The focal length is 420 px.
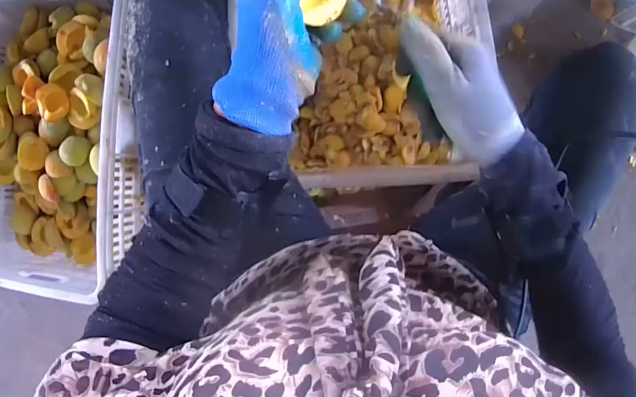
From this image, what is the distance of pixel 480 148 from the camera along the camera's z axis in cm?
26.9

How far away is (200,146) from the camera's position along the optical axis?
26.5 cm

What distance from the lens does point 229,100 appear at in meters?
0.251

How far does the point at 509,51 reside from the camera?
76.3 centimetres

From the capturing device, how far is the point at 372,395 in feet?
0.562

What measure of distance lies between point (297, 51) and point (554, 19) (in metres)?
0.793

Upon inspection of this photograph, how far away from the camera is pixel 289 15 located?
0.242m

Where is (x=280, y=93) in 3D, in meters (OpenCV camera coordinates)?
(-0.023, -0.066, 0.258)

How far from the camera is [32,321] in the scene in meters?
0.872

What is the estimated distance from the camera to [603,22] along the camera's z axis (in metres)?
0.741

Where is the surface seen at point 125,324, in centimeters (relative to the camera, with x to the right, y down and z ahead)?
(-13.1, 9.3, 26.6)

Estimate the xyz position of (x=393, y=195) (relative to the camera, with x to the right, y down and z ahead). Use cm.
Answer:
(14.1, -0.4, 77.8)

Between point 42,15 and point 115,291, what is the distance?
0.592m

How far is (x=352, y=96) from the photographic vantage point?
65.2 cm
